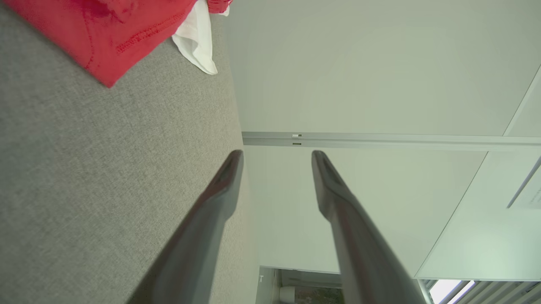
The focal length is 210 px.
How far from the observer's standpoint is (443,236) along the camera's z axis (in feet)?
3.292

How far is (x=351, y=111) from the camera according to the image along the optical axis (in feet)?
2.405

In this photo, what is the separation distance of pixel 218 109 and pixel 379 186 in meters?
0.832

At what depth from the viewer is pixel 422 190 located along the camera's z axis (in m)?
0.871

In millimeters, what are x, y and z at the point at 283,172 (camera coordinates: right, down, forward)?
(59, 118, 935)

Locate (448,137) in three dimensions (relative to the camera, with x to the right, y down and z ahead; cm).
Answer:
(65.0, -3.1, 73.8)

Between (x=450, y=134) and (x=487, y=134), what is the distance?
0.129 meters

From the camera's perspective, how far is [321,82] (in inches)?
27.13

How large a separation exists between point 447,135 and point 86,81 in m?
0.973

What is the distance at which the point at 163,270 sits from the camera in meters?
0.054

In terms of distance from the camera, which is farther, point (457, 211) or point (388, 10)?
point (457, 211)

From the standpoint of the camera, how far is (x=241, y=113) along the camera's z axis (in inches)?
31.03

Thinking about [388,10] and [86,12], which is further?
[388,10]

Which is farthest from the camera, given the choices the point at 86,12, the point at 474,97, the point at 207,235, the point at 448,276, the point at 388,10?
the point at 448,276

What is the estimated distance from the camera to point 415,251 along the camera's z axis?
109.0 centimetres

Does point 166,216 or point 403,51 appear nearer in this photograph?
point 166,216

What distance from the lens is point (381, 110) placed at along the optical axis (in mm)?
716

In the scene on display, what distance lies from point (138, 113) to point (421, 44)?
74.4 centimetres

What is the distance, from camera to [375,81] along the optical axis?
666 mm

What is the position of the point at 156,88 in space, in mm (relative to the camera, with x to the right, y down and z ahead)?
(-100, -50, 179)

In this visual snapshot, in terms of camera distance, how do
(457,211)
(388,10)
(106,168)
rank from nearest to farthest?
(106,168) < (388,10) < (457,211)

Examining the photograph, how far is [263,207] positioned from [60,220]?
101.5cm

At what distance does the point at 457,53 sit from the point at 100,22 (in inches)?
32.56
